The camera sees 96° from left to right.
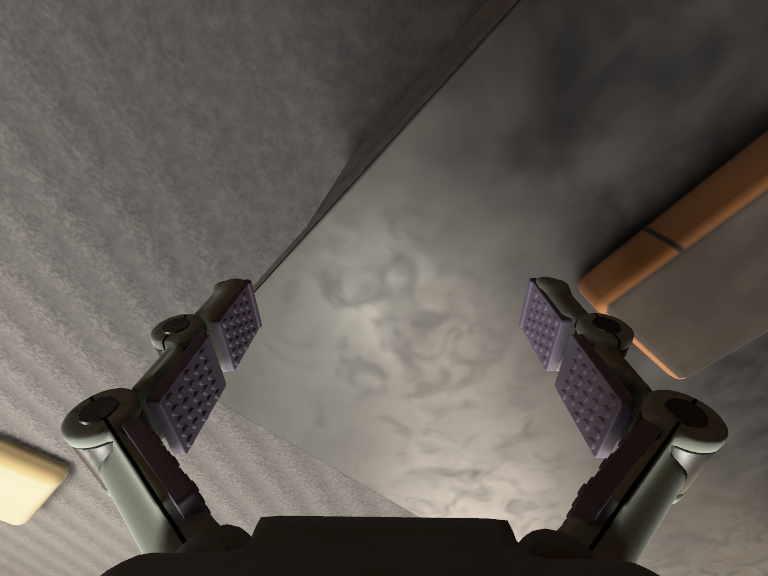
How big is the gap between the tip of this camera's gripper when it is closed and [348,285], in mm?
66

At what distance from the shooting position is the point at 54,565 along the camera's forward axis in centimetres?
251.4

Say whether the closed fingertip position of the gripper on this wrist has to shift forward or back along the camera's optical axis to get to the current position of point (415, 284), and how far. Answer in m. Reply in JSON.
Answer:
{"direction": "forward", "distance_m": 0.060}

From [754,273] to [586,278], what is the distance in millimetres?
66

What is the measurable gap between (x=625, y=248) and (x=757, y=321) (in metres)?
0.071

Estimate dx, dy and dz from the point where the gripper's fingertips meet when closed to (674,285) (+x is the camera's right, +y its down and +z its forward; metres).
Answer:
(0.134, -0.006, 0.023)

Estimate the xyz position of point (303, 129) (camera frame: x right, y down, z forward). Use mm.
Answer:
(-237, -468, 1025)

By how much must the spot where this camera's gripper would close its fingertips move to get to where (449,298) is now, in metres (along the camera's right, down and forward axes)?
(0.037, 0.001, 0.064)

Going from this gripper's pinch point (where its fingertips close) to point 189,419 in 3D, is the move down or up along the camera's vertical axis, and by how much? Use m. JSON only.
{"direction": "down", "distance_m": 0.031}

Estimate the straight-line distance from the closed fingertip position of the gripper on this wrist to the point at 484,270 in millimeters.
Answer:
78

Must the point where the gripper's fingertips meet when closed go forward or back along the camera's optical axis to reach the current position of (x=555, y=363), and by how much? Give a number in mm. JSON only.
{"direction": "back", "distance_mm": 22}

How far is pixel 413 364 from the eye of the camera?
0.231 metres

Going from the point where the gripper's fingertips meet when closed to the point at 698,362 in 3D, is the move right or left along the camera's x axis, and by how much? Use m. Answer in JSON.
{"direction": "right", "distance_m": 0.166}

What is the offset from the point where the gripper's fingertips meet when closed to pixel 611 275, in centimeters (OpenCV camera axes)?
(11.3, -1.2, 3.5)

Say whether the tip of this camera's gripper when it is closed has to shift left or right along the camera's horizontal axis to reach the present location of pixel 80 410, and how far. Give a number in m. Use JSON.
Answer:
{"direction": "left", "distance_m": 0.072}

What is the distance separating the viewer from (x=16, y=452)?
1754 millimetres

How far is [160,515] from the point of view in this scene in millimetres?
64

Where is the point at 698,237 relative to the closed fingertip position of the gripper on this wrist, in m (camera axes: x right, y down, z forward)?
(0.136, -0.027, 0.012)

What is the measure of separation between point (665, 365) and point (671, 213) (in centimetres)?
8.2

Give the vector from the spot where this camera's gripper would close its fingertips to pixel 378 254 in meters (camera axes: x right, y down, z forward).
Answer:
(-0.005, -0.024, 0.051)
